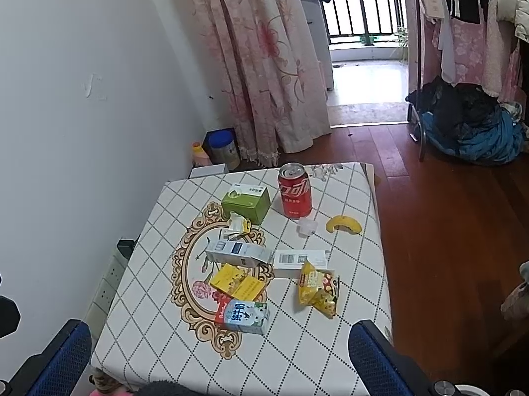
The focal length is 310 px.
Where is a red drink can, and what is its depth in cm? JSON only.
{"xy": [292, 178], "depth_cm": 59.4}
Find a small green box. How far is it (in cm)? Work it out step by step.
Location: (248, 200)
Opposite edges: (228, 192), (268, 208)
Size in pixels = √((268 − 228)² + (208 − 192)²) = 43 px
True size ≈ 9.9 cm
Distance from the camera = focal length × true size / size in pixels = 310 × 9.9 / 43 = 71.4 cm
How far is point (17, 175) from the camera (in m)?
0.62
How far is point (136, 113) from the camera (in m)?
1.12
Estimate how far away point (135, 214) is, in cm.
111.0
